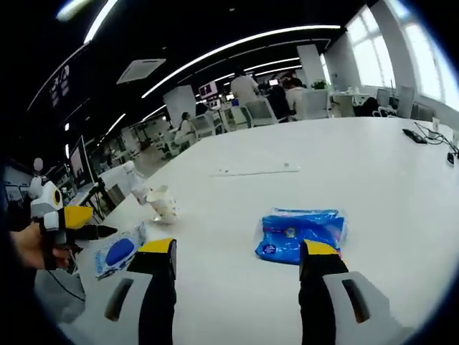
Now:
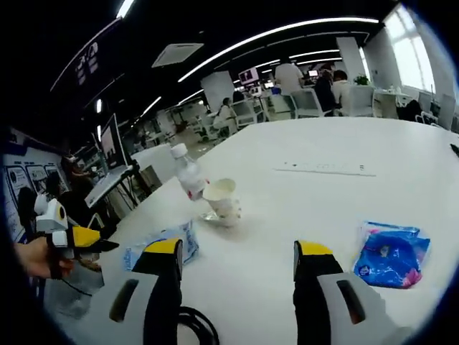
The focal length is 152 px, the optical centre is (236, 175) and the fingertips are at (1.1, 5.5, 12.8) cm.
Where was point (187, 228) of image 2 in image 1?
[139, 228]
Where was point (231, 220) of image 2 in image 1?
[169, 218]
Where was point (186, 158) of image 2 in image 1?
[134, 172]
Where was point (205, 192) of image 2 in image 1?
[148, 197]
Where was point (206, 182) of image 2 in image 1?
[150, 190]
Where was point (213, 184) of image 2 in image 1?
[155, 190]
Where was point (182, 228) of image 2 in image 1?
[137, 229]
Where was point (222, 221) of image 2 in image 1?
[164, 220]
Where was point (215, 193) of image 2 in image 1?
[154, 196]
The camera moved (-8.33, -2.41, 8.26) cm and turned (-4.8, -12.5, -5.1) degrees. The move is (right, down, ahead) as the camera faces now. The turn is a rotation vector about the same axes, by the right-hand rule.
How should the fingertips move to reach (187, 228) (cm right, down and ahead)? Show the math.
Match in image 1: (139, 228)
Lens distortion: too large to triangulate
Depth by eye ≈ 30.6 cm
Right of the camera ≈ -10.8 cm
Down from the camera ≈ 11.6 cm
Offset = (right, down, depth) - fingertips = (-10.8, 11.6, 30.6) - (1.1, 5.5, 12.8) = (-11.9, 6.1, 17.8) cm
Would the fingertips close on that exact spot? no
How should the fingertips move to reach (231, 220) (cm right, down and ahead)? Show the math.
Match in image 1: (169, 218)
Lens distortion: too large to triangulate
Depth by eye ≈ 28.1 cm
Right of the camera ≈ -1.0 cm
Down from the camera ≈ 8.6 cm
Offset = (right, down, depth) - fingertips = (-1.0, 8.6, 28.1) - (1.1, 5.5, 12.8) = (-2.1, 3.1, 15.3) cm
Would the fingertips close on that exact spot? no
